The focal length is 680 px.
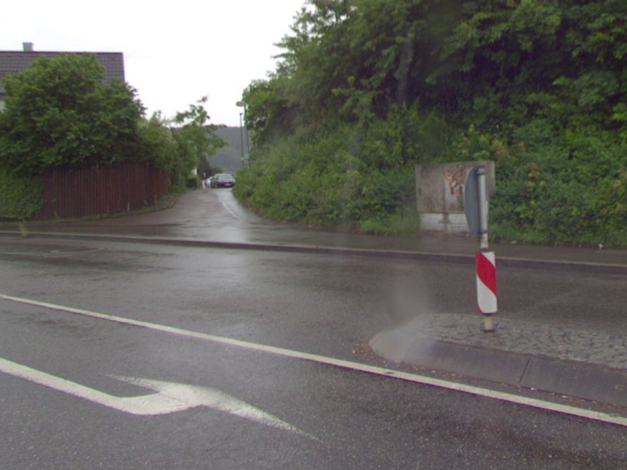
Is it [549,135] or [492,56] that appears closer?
[549,135]

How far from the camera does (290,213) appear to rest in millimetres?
19080

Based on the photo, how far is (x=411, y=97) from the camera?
19.0m

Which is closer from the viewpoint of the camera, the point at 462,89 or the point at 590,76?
the point at 590,76

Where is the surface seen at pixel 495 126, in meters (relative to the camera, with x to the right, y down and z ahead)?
(4.54, -2.61, 16.44)

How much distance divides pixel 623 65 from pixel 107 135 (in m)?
16.0

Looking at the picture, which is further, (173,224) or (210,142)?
(210,142)

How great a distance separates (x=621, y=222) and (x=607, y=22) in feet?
15.3

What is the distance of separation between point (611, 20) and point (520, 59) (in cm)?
253

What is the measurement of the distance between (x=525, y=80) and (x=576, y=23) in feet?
5.92

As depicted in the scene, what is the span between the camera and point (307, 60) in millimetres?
21944

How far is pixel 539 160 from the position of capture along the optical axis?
46.5ft

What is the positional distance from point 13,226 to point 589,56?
18.9m

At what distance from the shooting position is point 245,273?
11156 millimetres

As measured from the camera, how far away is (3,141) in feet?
75.8

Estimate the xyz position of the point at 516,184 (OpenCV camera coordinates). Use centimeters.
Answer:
(428, -103, 1398)

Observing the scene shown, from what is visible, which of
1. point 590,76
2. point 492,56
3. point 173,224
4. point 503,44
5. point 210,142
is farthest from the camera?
point 210,142

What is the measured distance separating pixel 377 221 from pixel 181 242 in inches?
179

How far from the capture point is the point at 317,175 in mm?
19802

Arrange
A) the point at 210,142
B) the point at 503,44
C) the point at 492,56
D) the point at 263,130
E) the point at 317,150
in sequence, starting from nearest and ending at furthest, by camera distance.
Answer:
the point at 503,44 → the point at 492,56 → the point at 317,150 → the point at 263,130 → the point at 210,142

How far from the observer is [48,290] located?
10.3 m

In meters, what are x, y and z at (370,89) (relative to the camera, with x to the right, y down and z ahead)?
(1.66, -4.11, 19.44)

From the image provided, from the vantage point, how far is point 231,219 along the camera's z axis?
71.4ft
